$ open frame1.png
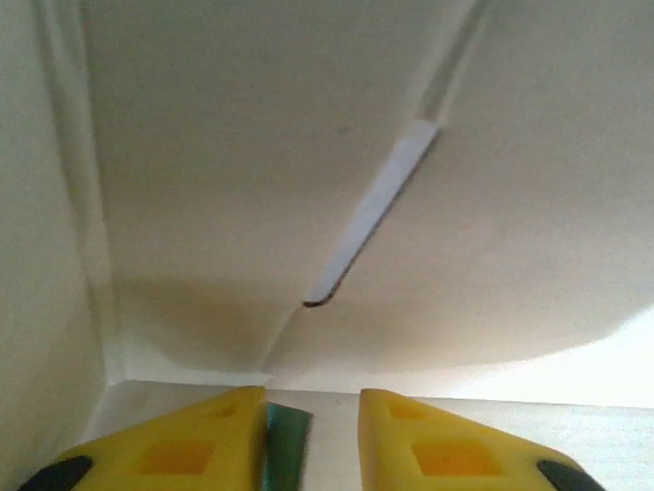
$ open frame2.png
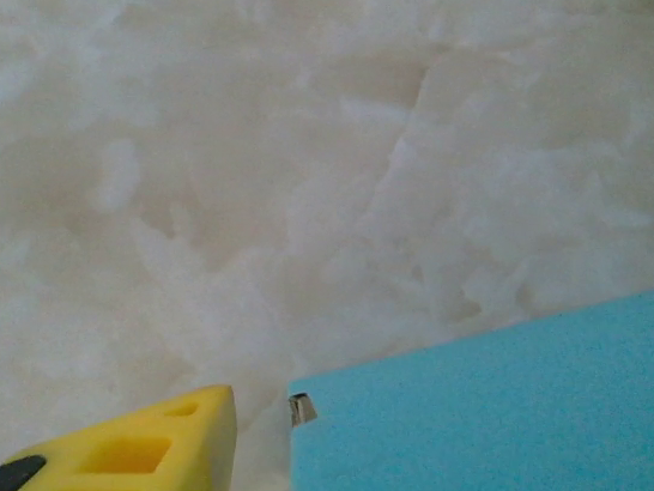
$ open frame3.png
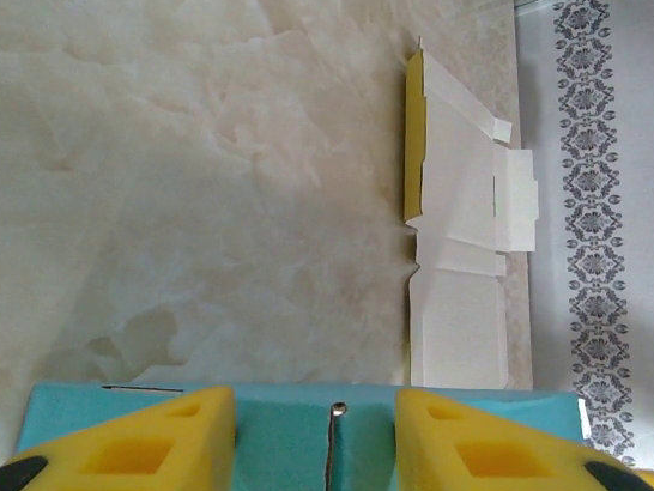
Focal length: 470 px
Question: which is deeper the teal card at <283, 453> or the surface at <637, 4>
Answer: Looks like the surface at <637, 4>.

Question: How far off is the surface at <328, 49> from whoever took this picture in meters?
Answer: The surface at <328, 49> sits about 0.305 m away.

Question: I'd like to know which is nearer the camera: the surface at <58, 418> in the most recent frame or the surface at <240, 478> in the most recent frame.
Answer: The surface at <240, 478> in the most recent frame, I think.

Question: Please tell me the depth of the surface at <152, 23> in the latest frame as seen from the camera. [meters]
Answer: That's 0.201 m.

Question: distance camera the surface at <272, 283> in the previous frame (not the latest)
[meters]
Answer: About 0.151 m from the camera.

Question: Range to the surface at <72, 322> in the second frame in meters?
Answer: It's about 0.143 m away.

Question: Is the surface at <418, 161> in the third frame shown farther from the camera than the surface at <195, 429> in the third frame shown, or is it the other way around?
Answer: The surface at <418, 161> in the third frame shown, by depth.

